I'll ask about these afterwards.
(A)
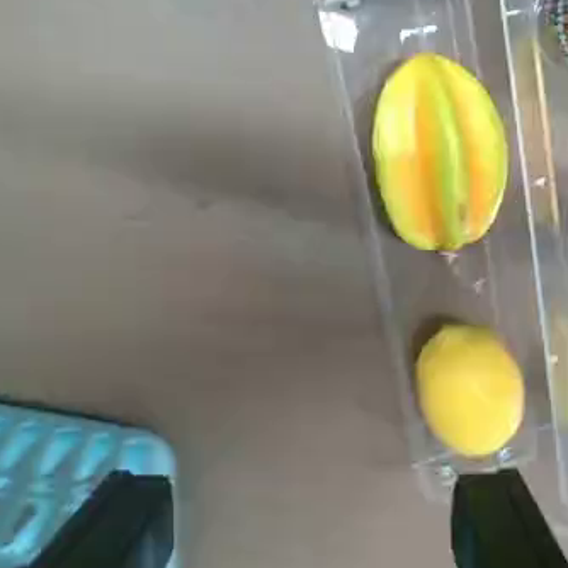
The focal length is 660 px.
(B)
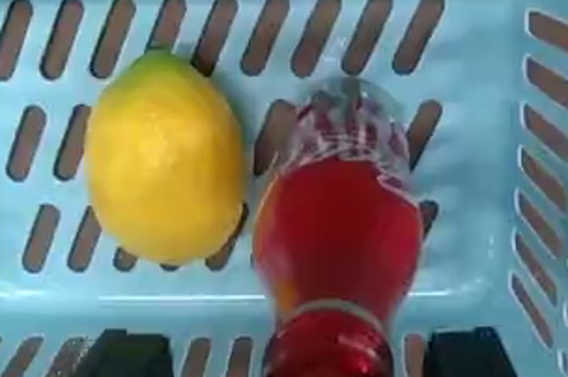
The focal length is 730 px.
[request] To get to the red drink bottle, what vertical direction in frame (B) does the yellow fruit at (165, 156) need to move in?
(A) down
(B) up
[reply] A
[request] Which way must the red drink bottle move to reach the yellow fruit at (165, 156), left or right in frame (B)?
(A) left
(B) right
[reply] A
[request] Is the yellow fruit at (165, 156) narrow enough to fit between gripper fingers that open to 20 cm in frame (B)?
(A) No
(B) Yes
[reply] B
